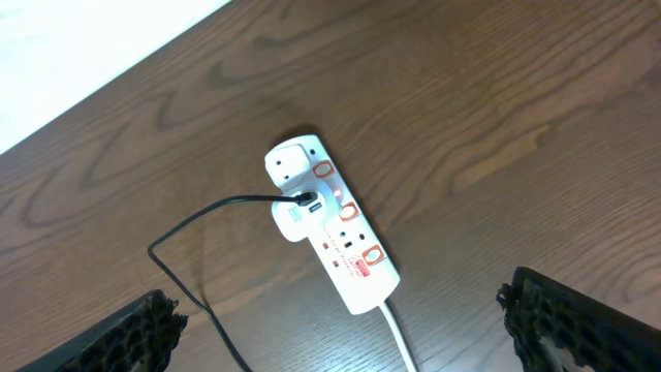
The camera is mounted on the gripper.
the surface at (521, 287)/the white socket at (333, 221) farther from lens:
white socket at (333, 221)
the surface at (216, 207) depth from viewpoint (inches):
16.6
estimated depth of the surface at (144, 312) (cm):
8.2
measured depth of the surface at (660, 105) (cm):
35.6
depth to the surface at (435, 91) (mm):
395
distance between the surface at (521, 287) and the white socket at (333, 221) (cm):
28.8
